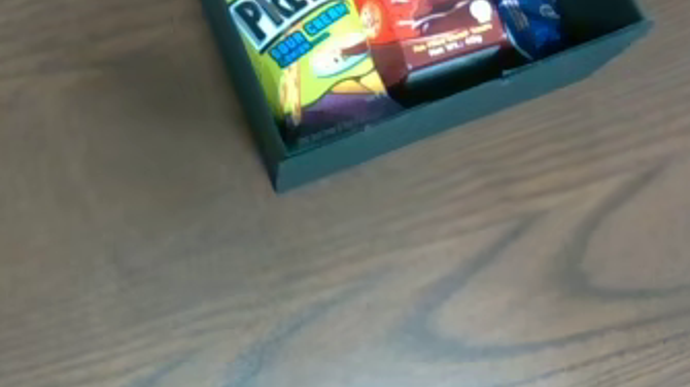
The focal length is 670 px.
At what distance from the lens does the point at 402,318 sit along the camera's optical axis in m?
0.40

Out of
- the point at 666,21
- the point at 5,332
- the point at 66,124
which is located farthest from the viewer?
the point at 666,21

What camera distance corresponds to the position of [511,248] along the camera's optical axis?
0.41m

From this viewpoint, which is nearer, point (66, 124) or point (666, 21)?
point (66, 124)

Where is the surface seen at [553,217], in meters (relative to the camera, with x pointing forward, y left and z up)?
(0.417, -0.120, -0.014)

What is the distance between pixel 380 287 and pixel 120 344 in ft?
0.51

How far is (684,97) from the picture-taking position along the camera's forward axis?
0.44 m

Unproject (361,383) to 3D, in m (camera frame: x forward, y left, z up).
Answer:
(0.386, -0.008, -0.109)

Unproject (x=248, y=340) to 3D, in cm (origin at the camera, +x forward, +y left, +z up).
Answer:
(38.4, 5.7, -8.6)

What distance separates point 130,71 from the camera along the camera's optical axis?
407 millimetres

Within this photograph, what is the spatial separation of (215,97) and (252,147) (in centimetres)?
3.9

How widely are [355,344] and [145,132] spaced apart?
0.18 m

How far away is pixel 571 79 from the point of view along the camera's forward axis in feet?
1.36

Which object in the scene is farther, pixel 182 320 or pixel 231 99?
pixel 231 99

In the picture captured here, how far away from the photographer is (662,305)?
0.41 metres

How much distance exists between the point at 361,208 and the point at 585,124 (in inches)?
5.72

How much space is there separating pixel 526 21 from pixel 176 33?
208 mm

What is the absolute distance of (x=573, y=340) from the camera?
0.40 metres

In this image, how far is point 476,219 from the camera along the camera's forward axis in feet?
1.35

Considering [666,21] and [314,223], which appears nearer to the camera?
[314,223]

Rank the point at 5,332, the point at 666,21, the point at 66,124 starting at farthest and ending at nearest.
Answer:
1. the point at 666,21
2. the point at 66,124
3. the point at 5,332

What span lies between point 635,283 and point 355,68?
0.20 m

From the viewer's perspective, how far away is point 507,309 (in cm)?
40.3
